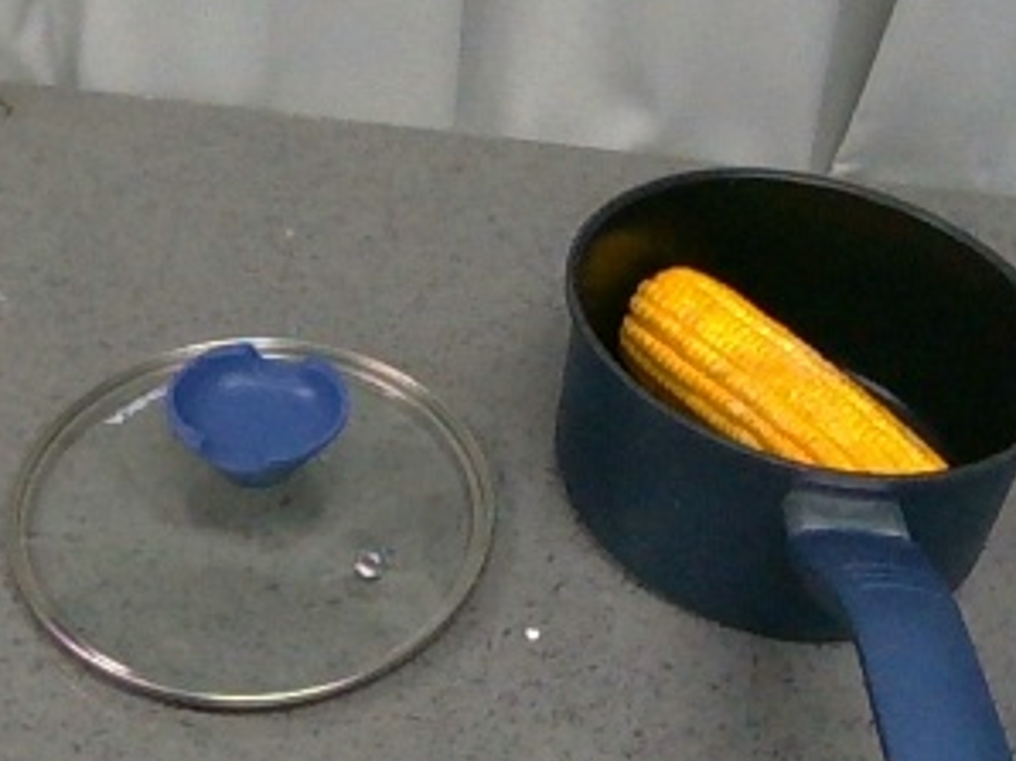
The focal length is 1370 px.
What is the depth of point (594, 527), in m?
0.477
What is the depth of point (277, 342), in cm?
56.3
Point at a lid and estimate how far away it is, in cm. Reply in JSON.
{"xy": [271, 581], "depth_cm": 45.7}
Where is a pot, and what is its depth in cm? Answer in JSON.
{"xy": [792, 551], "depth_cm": 38.8}
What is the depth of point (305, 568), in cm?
46.3
